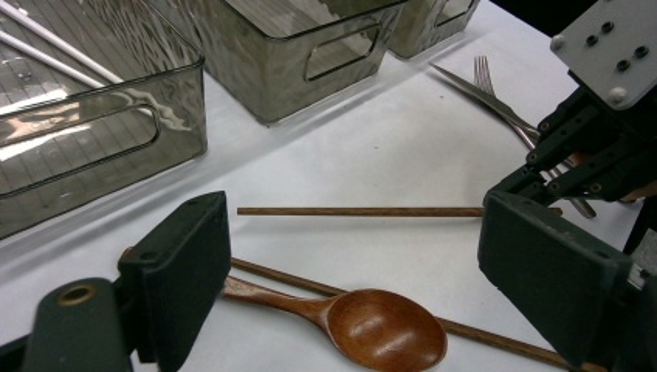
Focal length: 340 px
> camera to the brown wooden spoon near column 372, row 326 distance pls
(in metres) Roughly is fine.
0.18 m.
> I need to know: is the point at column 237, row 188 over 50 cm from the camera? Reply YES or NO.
NO.
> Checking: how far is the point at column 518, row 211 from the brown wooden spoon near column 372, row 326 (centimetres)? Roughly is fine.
13 cm.
